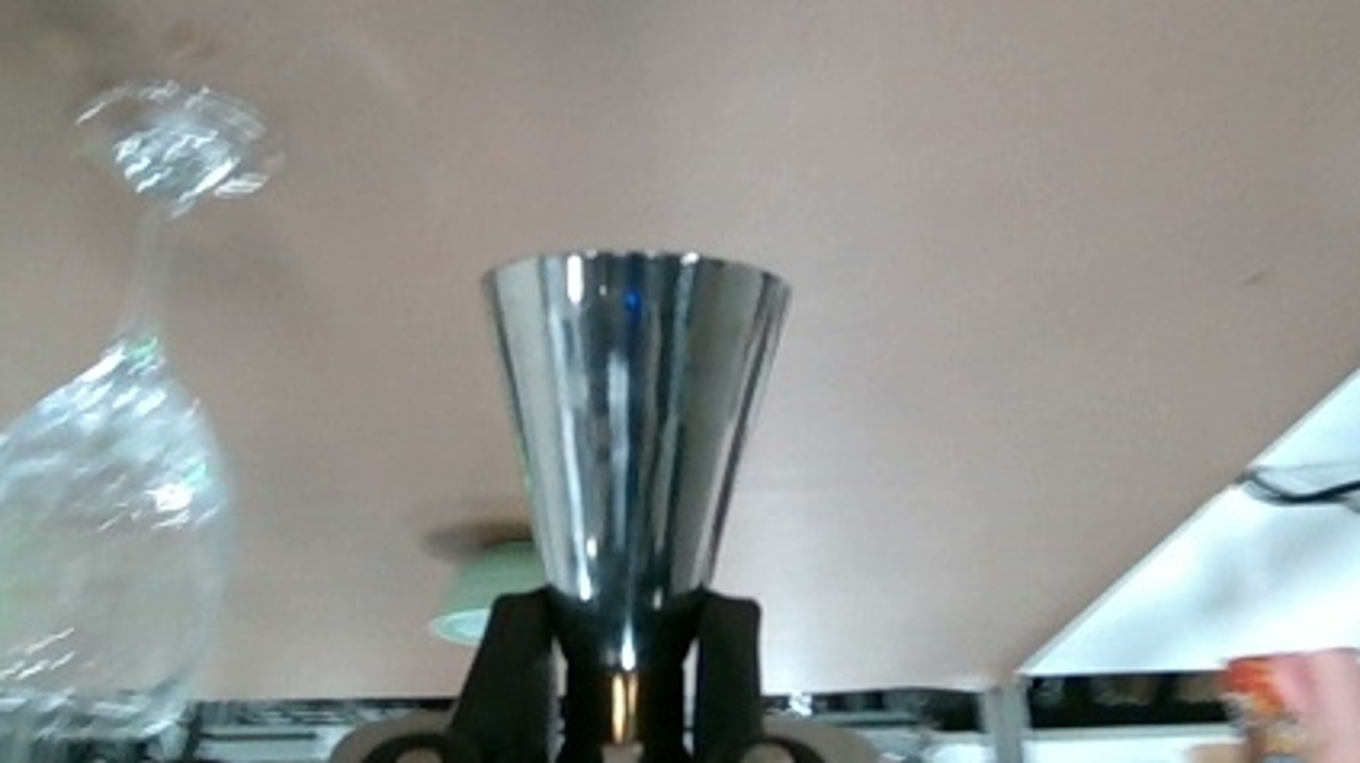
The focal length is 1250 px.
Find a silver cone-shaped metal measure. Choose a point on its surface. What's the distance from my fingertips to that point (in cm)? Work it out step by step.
Where the fingertips would meet: at (621, 718), depth ≈ 16.4 cm
Silver cone-shaped metal measure: at (636, 354), depth ≈ 14.7 cm
Ahead = object depth - fingertip depth = 14.7 - 16.4 = -1.7 cm
Right of the fingertips ≈ 0.3 cm
Down from the fingertips ≈ -5.0 cm
Total distance = √(ahead² + right² + down²) = √((-1.7)² + 0.3² + (-5.0)²) = 5.3 cm
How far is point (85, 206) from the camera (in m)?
0.478
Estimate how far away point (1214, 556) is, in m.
1.018
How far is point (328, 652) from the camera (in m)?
1.245
